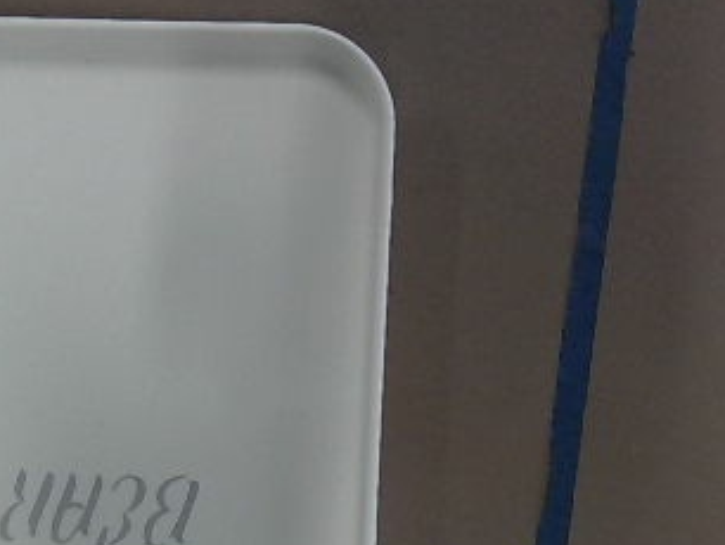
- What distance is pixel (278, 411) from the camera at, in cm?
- I'd estimate 35.8cm.
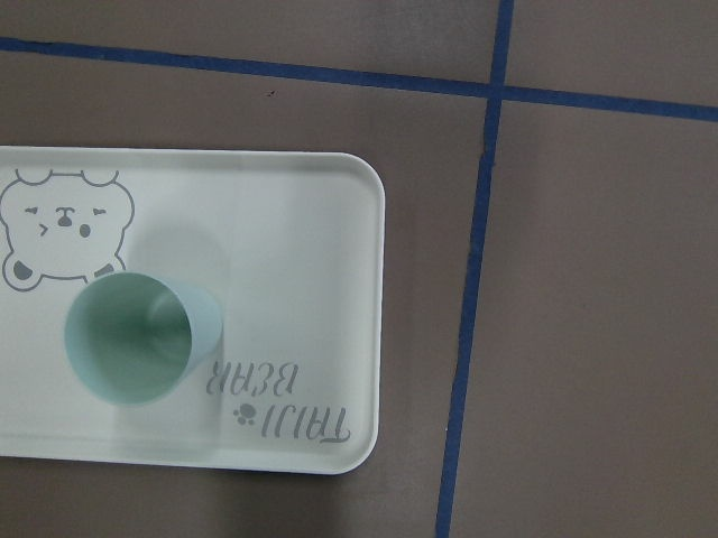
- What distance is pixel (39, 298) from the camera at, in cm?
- I'd estimate 37.9cm.
